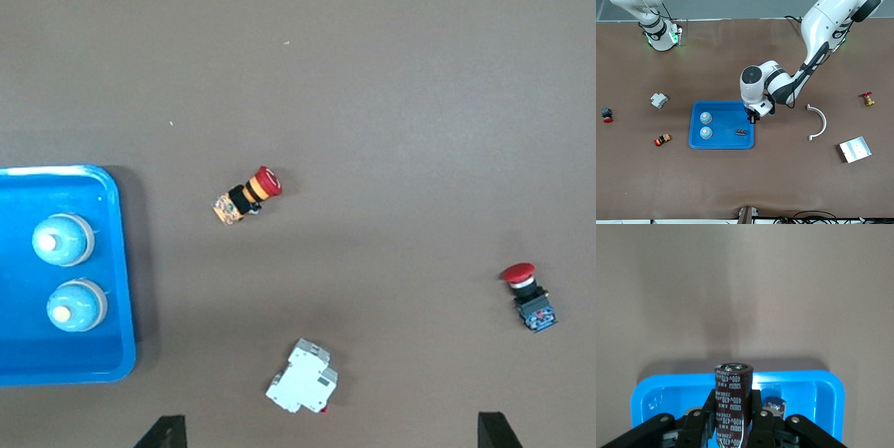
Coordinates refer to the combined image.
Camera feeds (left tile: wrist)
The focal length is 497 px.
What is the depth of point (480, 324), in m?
0.615
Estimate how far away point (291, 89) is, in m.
0.581
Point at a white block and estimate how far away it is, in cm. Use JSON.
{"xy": [301, 376], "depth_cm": 59.2}
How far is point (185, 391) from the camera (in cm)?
63.5
